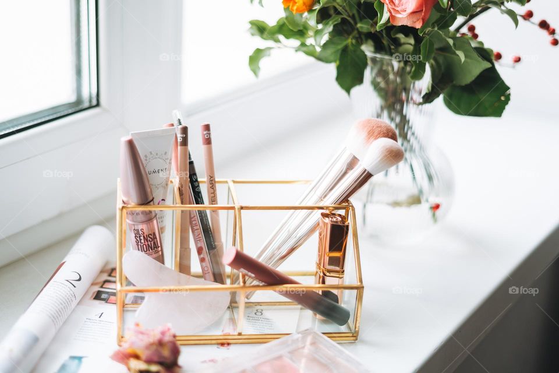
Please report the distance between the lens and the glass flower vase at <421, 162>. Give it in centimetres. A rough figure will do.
about 86 cm
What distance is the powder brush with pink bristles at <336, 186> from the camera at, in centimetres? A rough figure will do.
about 74 cm
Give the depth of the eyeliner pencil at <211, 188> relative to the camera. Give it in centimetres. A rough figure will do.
about 74 cm
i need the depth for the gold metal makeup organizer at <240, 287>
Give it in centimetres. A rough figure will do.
about 69 cm
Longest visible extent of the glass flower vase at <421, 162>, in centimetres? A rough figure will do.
about 18 cm
